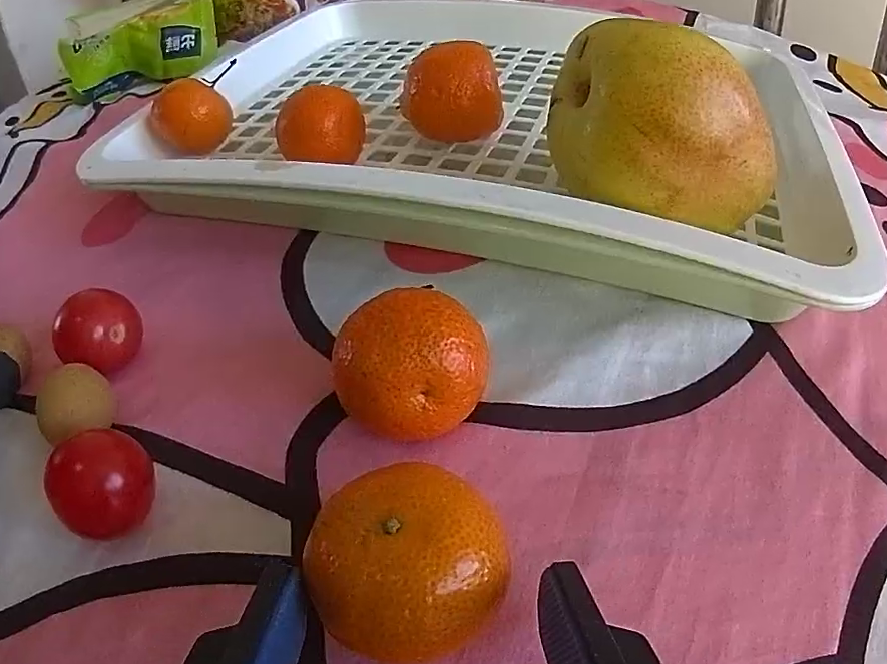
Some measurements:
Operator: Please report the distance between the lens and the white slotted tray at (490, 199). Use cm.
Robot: 16.6 centimetres
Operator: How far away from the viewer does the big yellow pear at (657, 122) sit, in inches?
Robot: 5.7 inches
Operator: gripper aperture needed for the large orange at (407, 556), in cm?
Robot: 4.0 centimetres
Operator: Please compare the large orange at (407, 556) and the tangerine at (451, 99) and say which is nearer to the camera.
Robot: The large orange
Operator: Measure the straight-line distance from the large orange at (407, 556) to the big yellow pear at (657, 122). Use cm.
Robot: 13.0 centimetres
